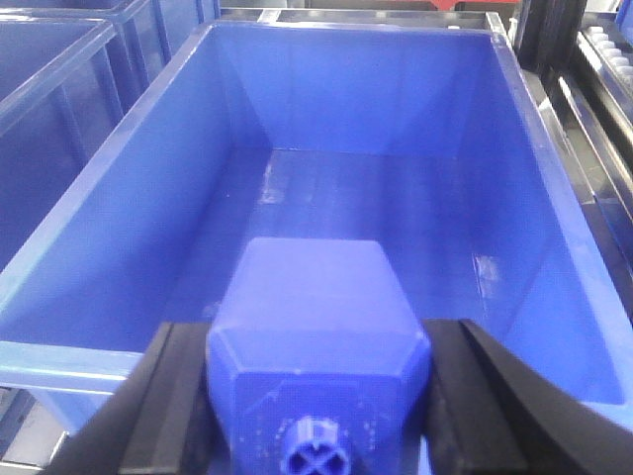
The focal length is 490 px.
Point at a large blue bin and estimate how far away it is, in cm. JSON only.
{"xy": [392, 136], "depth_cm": 66.0}
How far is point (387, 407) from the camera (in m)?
0.079
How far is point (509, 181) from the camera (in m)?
0.438
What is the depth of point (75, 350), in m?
0.255
